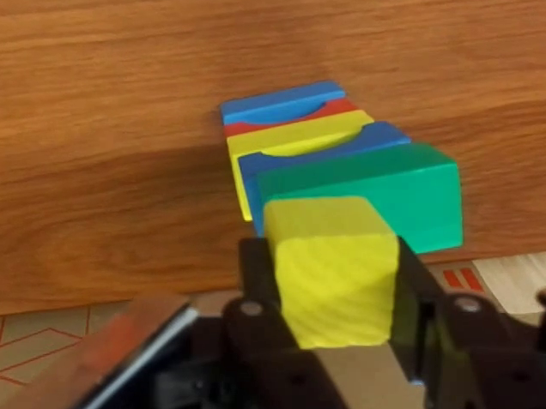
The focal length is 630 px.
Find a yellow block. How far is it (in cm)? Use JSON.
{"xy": [328, 232], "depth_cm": 15.4}
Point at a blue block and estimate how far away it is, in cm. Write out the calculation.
Pixel: (275, 108)
Edges: (222, 118), (344, 93)
Span in pixels = √((344 - 222)² + (118 - 93)²) = 125 px
Real span ≈ 6.0 cm
Depth = focal length × real span / span in pixels = 630 × 6.0 / 125 = 30.2 cm
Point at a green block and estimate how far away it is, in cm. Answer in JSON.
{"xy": [404, 174], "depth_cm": 19.3}
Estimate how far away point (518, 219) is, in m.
0.371
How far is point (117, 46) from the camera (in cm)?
31.4
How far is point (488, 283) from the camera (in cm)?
37.7
